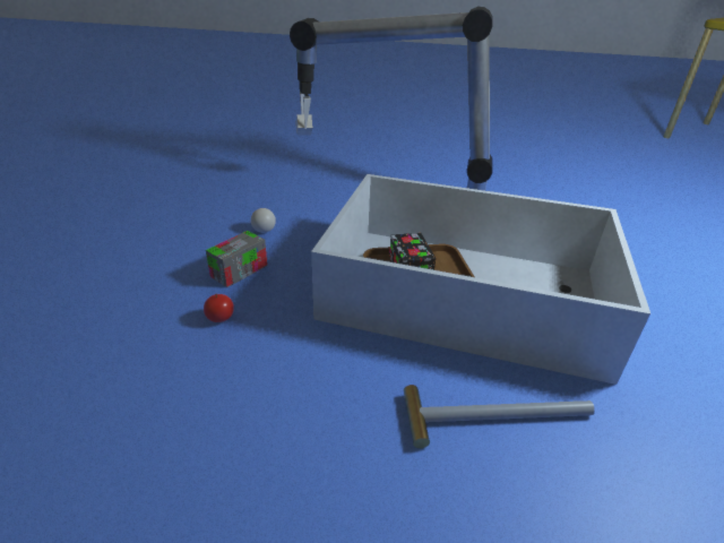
Camera distance of the hammer located at (482, 413)? 79.7 centimeters.
How far from the camera would you say the box located at (411, 251) is? 111.9 centimeters.
Estimate the real-world distance between the ball located at (263, 220) and the box located at (411, 251). 41.5 centimeters.
